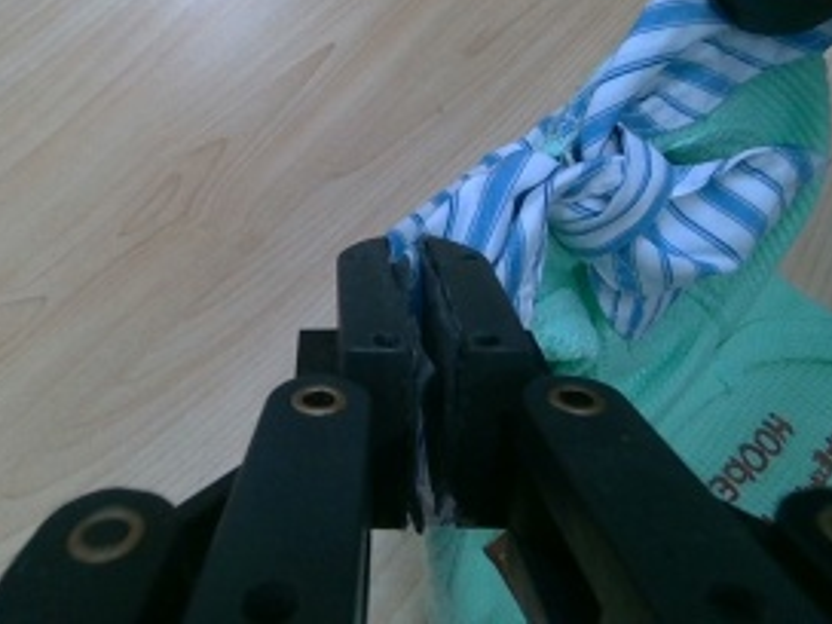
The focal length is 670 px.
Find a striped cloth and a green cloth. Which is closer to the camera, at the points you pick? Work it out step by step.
Striped cloth: pixel (662, 221), depth ≈ 12.0 cm
Green cloth: pixel (784, 399), depth ≈ 22.2 cm
Depths: 12.0 < 22.2
Closer: striped cloth
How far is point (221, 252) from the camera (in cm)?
26.6
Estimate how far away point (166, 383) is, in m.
0.242
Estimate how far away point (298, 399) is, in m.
0.073
